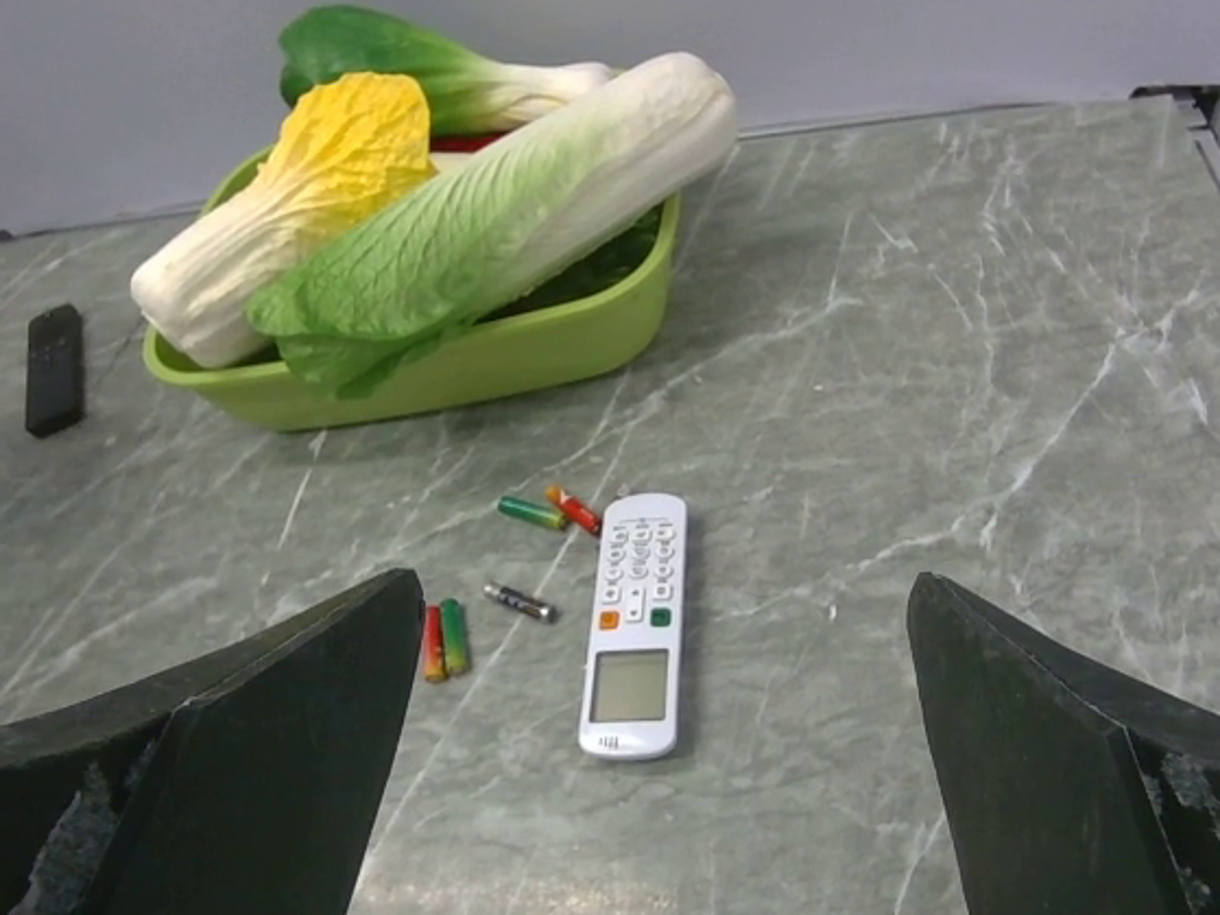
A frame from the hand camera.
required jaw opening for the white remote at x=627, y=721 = 4.5 cm
